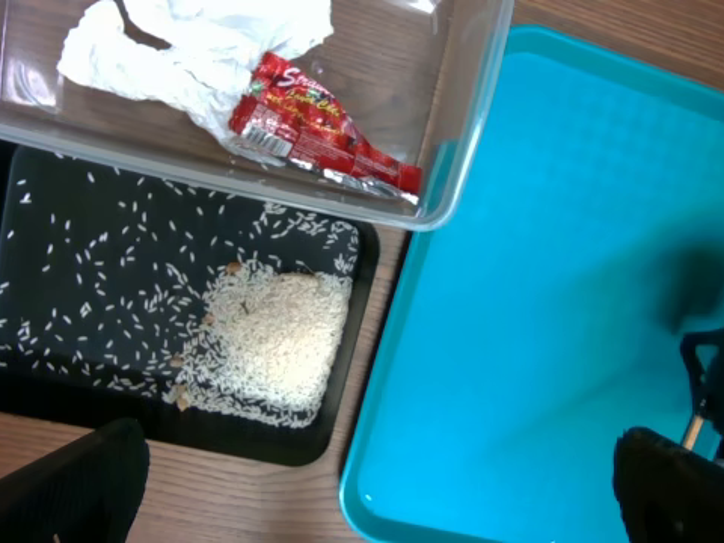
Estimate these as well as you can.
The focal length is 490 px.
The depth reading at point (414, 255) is 0.361 m.
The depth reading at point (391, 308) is 0.364 m.
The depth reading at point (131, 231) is 0.353 m.
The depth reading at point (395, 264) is 0.371 m.
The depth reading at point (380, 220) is 0.276 m.
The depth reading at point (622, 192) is 0.372 m.
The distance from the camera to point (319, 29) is 0.331 m.
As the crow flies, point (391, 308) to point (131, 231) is 0.193 m.
